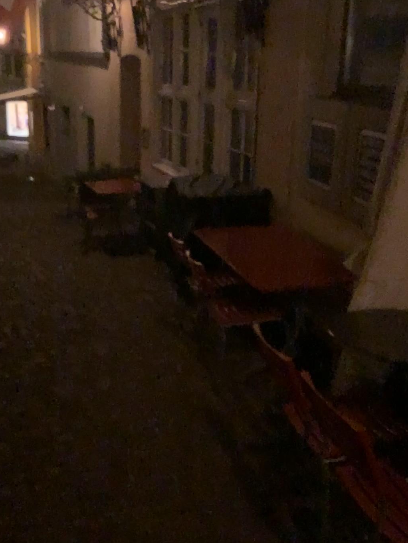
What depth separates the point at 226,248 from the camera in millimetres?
4358

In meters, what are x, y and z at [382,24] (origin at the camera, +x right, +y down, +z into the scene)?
(1.08, -1.50, 3.87)

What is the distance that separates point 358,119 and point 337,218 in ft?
2.17

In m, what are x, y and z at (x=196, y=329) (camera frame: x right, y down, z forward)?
(-0.05, 0.41, 4.65)

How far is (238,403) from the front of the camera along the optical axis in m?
3.57

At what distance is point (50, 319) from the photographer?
498 cm

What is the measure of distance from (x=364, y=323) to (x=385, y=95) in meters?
1.88

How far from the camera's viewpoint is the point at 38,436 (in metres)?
3.24

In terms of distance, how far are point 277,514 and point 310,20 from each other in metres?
3.63

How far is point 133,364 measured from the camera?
4.13 meters

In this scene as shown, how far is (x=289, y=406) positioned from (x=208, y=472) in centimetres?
73

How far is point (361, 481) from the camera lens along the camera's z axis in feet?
6.64

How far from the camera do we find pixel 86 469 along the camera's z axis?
9.63 ft

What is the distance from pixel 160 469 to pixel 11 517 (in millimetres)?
669

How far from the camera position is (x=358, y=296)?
9.10 ft

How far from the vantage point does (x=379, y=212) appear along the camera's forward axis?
109 inches

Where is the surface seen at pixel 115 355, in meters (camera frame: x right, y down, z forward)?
(-0.58, 0.56, 4.28)
